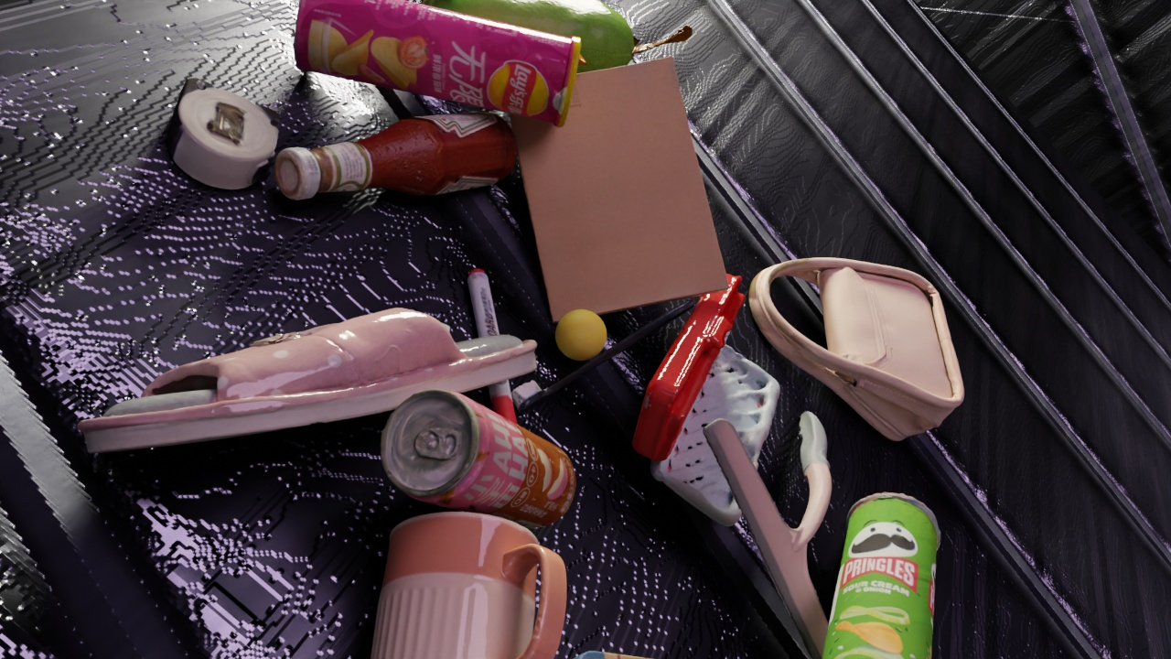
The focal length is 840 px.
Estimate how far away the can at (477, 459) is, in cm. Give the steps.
Edges: (383, 430), (576, 488)
Physical span ~ 11.6 cm
Span in pixels = sqrt((576 - 383)**2 + (488 - 430)**2) = 202 px
Distance = focal length * physical span / span in pixels = 840 * 11.6 / 202 = 48.2 cm
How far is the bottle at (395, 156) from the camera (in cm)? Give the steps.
Edges: (274, 163), (516, 152)
Physical span ~ 18.2 cm
Span in pixels = sqrt((516 - 274)**2 + (163 - 152)**2) = 242 px
Distance = focal length * physical span / span in pixels = 840 * 18.2 / 242 = 63.2 cm
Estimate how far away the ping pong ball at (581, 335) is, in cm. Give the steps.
Edges: (580, 308), (580, 361)
Physical span ~ 4.1 cm
Span in pixels = 361 - 308 = 53 px
Distance = focal length * physical span / span in pixels = 840 * 4.1 / 53 = 65.0 cm
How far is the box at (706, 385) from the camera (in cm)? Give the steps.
Edges: (740, 278), (670, 488)
Physical span ~ 18.1 cm
Span in pixels = sqrt((740 - 670)**2 + (488 - 278)**2) = 221 px
Distance = focal length * physical span / span in pixels = 840 * 18.1 / 221 = 68.8 cm
